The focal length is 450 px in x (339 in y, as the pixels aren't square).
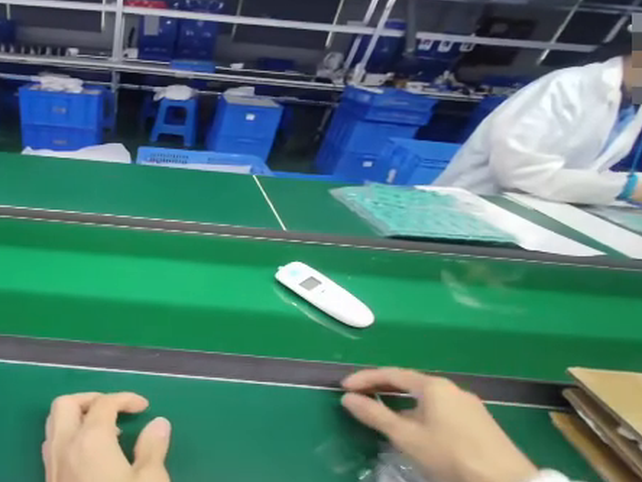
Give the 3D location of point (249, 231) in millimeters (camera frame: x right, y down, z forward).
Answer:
(-128, -25, 857)

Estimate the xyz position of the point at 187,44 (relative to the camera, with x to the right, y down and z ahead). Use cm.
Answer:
(-154.1, -313.8, 533.7)

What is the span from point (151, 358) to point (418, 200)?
75.5 cm

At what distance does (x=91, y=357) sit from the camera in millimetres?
370

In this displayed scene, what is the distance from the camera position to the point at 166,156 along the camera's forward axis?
6.773 feet

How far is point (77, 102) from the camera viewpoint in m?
2.617

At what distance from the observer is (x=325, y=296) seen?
56.9 cm

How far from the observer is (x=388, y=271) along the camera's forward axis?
5.120 ft

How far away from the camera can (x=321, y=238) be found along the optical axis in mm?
896

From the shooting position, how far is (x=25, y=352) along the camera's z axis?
13.67 inches

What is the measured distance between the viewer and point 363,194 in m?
0.991

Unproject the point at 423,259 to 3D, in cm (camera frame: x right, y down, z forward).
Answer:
(28.5, 7.7, 159.4)

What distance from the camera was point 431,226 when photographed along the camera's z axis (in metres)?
0.889
